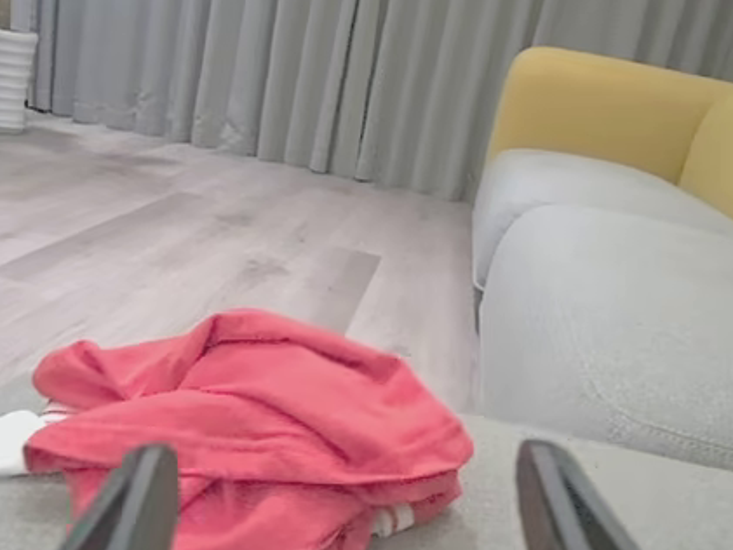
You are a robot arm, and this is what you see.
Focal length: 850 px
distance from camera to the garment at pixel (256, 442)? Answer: 30.6 cm
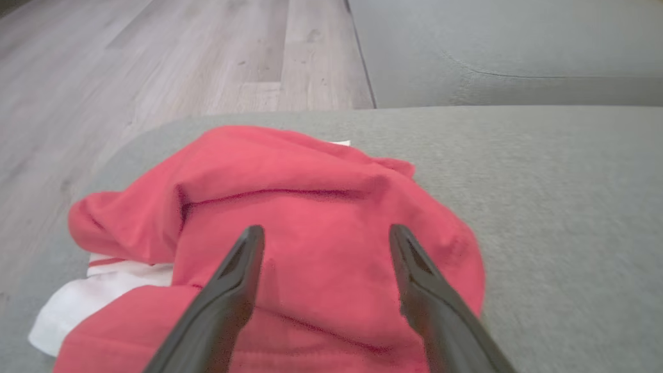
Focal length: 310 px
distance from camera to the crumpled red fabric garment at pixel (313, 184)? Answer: 11.9 cm
